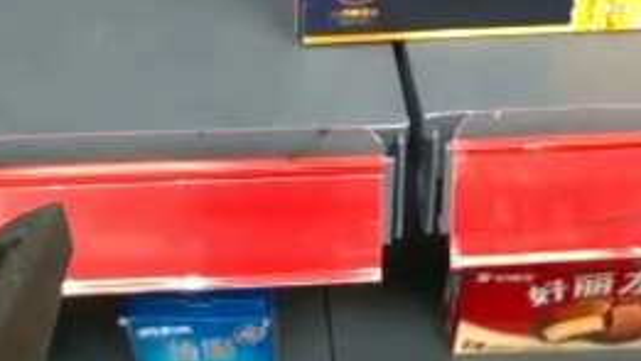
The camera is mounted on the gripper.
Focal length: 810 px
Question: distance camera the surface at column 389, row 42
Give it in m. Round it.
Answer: Close to 0.27 meters.

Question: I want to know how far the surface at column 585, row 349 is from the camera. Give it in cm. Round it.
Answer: Its depth is about 65 centimeters.

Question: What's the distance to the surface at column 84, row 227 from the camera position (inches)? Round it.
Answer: 9 inches or so.

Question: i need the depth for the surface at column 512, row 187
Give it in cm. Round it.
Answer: 24 centimeters.

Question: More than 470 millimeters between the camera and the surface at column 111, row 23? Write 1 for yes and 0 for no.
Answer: 0

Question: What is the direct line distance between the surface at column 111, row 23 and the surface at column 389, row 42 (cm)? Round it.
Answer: They're about 9 centimeters apart.

